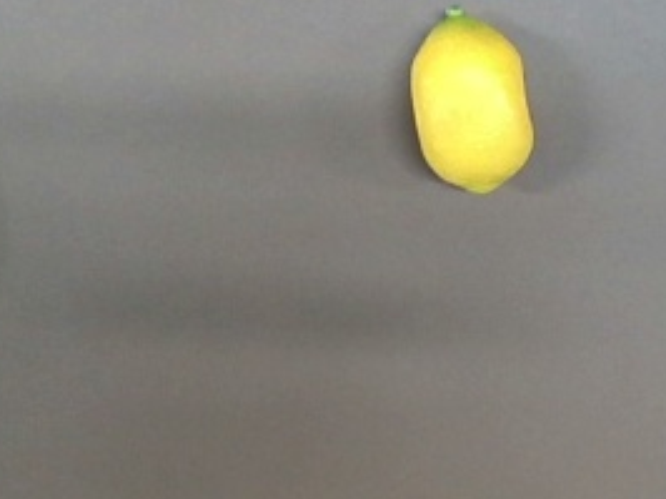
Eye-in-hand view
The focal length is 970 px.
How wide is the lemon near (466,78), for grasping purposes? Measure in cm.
I'd say 5cm.
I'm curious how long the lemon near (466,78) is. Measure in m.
Around 0.09m, longest side.
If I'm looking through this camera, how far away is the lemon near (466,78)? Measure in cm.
Depth: 46cm.
